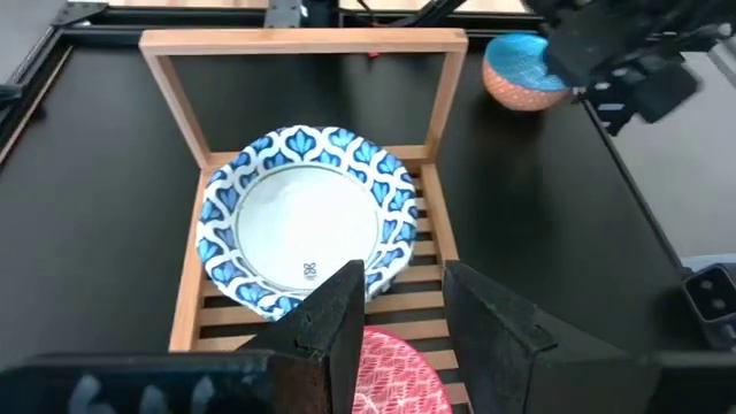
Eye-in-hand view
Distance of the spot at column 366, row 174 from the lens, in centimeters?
Somewhere near 36.8 centimeters.
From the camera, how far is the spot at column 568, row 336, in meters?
The depth is 0.063 meters.
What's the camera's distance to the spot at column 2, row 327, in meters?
The spot at column 2, row 327 sits about 0.314 meters away.
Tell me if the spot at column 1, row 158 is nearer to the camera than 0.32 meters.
no
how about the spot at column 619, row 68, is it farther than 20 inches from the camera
no
